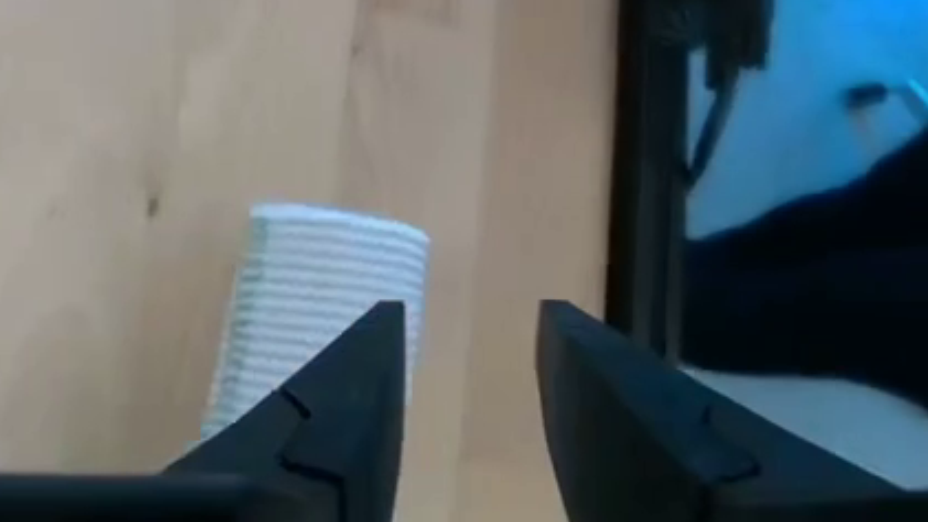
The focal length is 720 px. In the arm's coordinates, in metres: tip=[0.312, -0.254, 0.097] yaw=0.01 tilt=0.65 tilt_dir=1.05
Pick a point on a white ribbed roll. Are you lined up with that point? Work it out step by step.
White ribbed roll: pixel (311, 302)
Where the gripper would land if lowered straight down: (296, 343)
Offset right in the image: about -0.006 m, after correcting for the viewing angle (in raw pixels, the point is right of the landing spot)
Offset up in the image: about 0.009 m
Image right, in the arm's axes = (cos(yaw), sin(yaw)) = (cos(0.01), sin(0.01)) = (1.000, 0.010)
Image up, in the arm's axes = (-sin(yaw), cos(yaw)) = (-0.010, 1.000)
Move = offset right * image right + offset up * image up = -0.006 * (1.000, 0.010) + 0.009 * (-0.010, 1.000) = (-0.006, 0.009) m
Target = tip + move = (0.312, -0.254) + (-0.006, 0.009) = (0.306, -0.245) m
Length of the move = sqrt((-0.006)^2 + 0.009^2) = 0.011 m
Lined up (within 0.02 m)? 0.011 < 0.02, so yes
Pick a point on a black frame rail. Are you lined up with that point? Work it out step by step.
Black frame rail: pixel (655, 137)
Where the gripper would land if lowered straight down: (296, 343)
Offset right in the image: about 0.121 m
Offset up in the image: about 0.069 m
Image right, in the arm's axes = (cos(yaw), sin(yaw)) = (cos(0.01), sin(0.01)) = (1.000, 0.010)
Image up, in the arm's axes = (-sin(yaw), cos(yaw)) = (-0.010, 1.000)
Move = offset right * image right + offset up * image up = 0.121 * (1.000, 0.010) + 0.069 * (-0.010, 1.000) = (0.120, 0.070) m
Target = tip + move = (0.312, -0.254) + (0.120, 0.070) = (0.432, -0.184) m
Length of the move = sqrt(0.120^2 + 0.070^2) = 0.139 m
Lined up (within 0.02 m)? 0.139 >= 0.02, so no
